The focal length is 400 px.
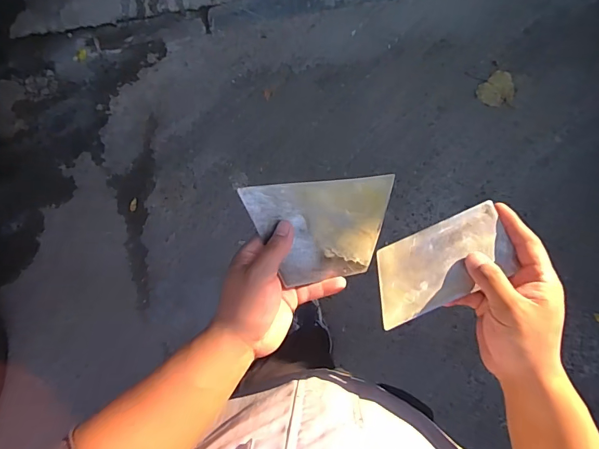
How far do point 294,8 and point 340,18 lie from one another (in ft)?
0.606

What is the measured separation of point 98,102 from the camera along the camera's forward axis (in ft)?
5.157

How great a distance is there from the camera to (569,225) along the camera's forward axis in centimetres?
133.8

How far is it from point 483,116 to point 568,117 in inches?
12.01

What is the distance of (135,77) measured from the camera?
156.9 centimetres

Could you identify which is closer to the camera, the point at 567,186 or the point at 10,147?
the point at 567,186

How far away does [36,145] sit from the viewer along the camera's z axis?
5.455ft

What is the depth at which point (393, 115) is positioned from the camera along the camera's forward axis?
4.911ft

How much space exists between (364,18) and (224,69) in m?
0.574

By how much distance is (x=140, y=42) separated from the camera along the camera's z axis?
1.605 meters

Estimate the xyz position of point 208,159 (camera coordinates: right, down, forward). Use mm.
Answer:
(-335, -240, 1506)

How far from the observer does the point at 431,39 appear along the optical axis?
149.2cm

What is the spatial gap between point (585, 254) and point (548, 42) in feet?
2.673

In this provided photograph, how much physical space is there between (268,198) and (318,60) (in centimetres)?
128.2

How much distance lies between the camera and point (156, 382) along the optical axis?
357mm

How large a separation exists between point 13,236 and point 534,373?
5.854 feet

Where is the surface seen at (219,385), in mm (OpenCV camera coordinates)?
(-73, 147, 369)

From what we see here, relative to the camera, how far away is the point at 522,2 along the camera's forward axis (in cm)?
150.8

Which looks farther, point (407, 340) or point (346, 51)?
point (346, 51)

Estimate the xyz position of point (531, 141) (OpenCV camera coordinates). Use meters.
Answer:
(0.846, -0.304, 1.436)

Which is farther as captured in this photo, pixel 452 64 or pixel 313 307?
pixel 452 64
